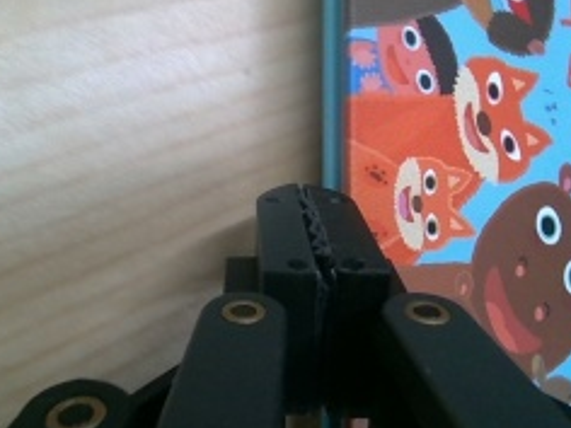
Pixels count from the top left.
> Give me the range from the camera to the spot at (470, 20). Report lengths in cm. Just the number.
13.6
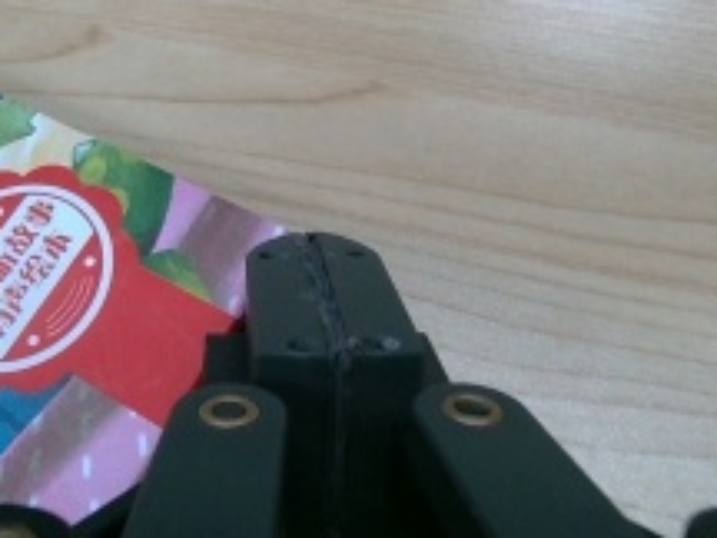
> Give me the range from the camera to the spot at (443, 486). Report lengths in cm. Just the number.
6.6
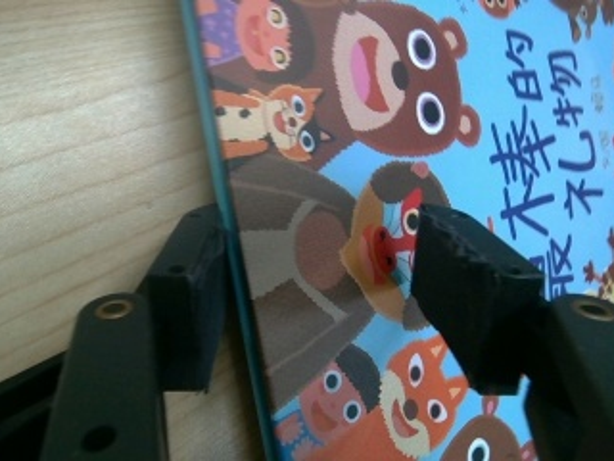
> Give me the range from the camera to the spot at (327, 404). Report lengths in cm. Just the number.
9.6
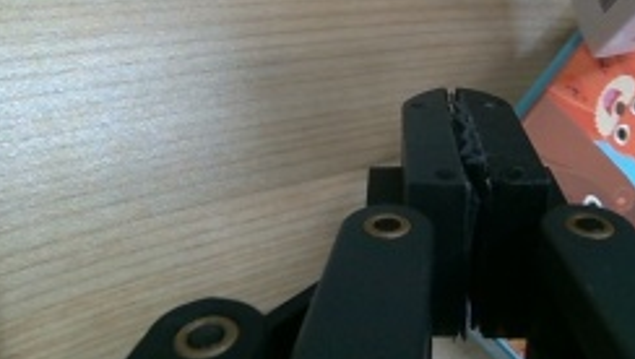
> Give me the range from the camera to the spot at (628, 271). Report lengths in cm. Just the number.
6.2
